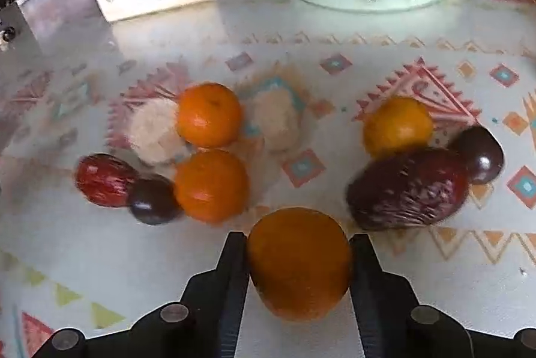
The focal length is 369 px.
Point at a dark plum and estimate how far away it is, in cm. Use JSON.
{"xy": [154, 199], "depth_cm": 15.7}
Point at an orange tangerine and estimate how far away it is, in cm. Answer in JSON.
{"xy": [300, 274], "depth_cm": 9.9}
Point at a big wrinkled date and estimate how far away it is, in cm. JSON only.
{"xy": [412, 190], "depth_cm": 13.2}
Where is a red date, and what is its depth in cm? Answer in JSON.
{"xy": [106, 181], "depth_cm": 17.2}
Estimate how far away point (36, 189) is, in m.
0.21
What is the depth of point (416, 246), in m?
0.14
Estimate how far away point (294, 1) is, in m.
0.32
